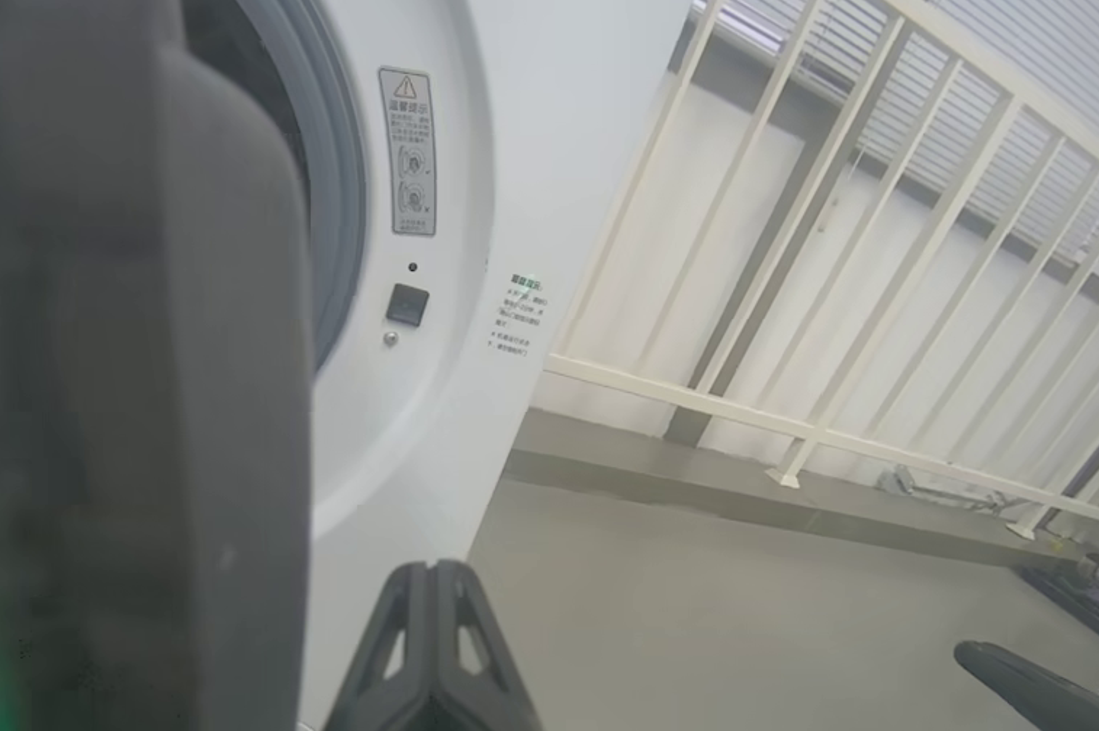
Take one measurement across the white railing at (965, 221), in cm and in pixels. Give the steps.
Actual size ≈ 70.7 cm
Opposite edges: (854, 454), (1033, 81)
Size in the image = √((1033 − 854)² + (454 − 81)²) = 414 px
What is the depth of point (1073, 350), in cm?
146.6
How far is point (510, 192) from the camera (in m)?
0.375
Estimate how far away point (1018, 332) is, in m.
1.399
